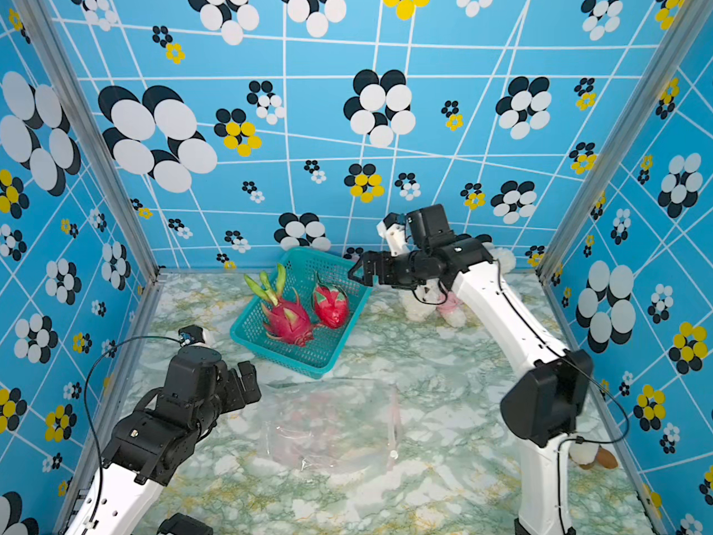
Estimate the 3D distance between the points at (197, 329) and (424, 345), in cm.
62.9
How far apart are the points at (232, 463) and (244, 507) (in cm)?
9.4
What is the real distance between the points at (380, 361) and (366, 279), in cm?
32.5
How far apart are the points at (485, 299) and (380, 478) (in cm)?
46.2
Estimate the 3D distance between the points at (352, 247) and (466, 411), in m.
0.55
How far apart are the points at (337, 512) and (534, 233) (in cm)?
90.6
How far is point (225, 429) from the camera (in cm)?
92.2
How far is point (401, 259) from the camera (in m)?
0.77
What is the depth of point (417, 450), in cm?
89.0
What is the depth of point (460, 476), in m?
0.85
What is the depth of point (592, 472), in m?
0.85
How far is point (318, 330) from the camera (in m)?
1.09
